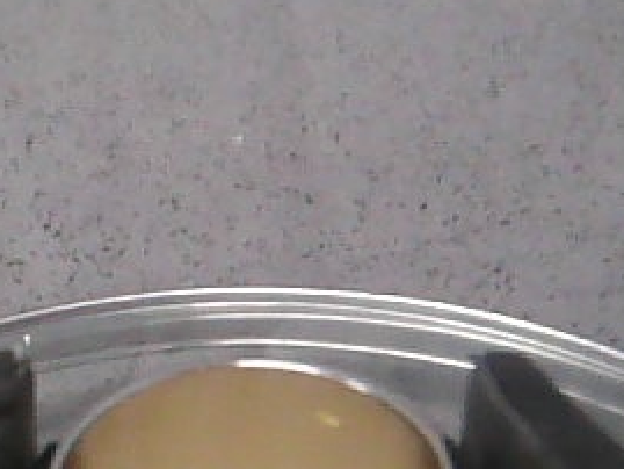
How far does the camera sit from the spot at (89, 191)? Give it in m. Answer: 0.331 meters
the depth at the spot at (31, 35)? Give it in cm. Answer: 41.5 centimeters
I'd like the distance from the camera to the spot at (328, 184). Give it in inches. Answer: 12.9 inches
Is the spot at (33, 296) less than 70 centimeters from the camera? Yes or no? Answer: yes
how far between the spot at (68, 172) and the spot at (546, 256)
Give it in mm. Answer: 141 millimeters
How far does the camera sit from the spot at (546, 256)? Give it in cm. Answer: 29.8 centimeters
